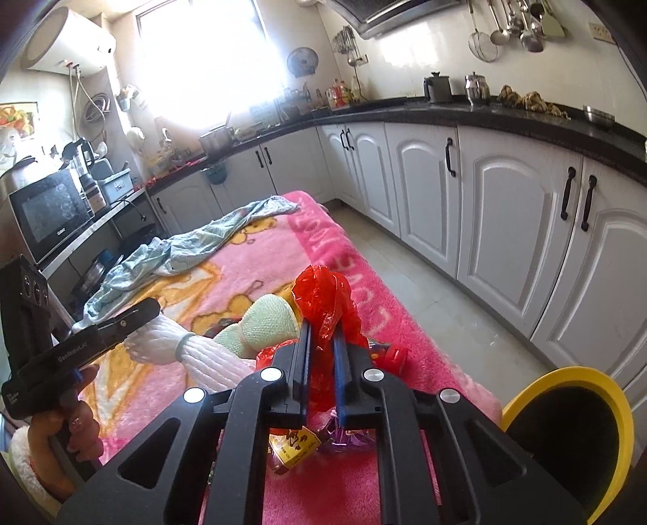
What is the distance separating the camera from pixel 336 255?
1.289ft

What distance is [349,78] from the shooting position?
5.565 feet

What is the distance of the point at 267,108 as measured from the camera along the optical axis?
70.94 inches

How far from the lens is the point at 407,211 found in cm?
104.8

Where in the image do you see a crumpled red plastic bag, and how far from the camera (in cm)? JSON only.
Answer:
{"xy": [326, 299], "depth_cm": 11.7}

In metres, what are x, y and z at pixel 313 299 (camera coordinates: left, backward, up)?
(0.004, -0.119, -0.016)

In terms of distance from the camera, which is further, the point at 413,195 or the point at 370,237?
the point at 370,237

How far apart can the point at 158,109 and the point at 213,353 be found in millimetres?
2279

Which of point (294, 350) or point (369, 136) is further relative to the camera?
point (369, 136)

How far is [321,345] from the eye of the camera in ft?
0.35

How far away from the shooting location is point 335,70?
69.29 inches

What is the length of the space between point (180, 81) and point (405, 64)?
5.782 ft

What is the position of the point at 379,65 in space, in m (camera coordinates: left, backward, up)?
(-0.423, -1.321, 1.449)

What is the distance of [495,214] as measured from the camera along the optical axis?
1.883 feet

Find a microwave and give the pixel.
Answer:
[49,210]

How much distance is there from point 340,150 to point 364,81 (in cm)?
85.5

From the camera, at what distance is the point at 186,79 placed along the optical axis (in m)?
1.41

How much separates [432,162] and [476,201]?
0.21 metres

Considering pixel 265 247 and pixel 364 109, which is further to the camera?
pixel 364 109
